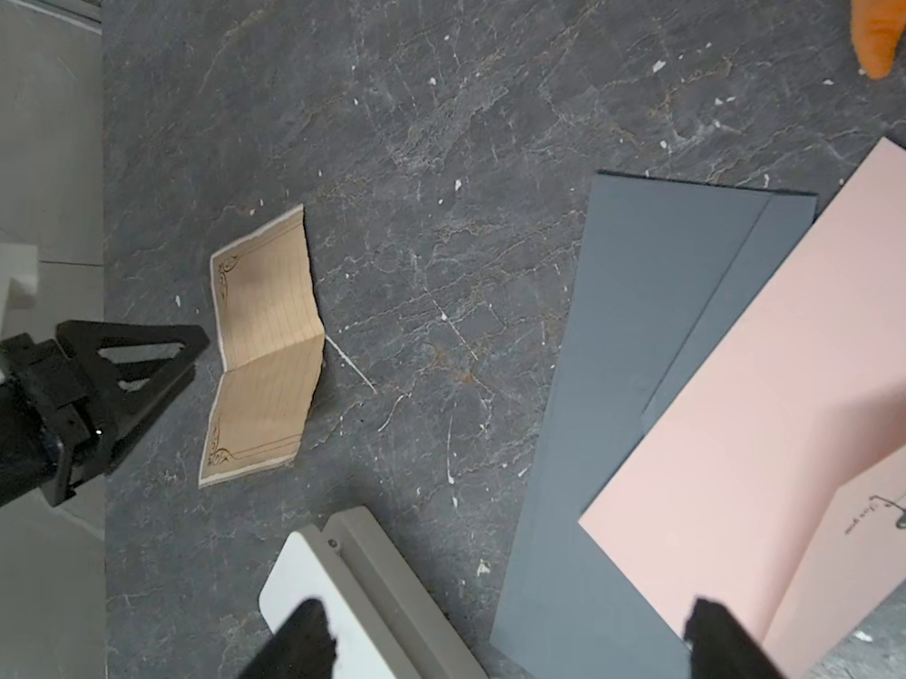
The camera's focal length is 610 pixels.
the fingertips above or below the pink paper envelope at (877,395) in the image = below
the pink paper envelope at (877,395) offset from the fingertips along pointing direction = 14.5 centimeters
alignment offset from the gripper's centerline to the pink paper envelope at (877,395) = right 14.8 centimeters / down 6.6 centimeters
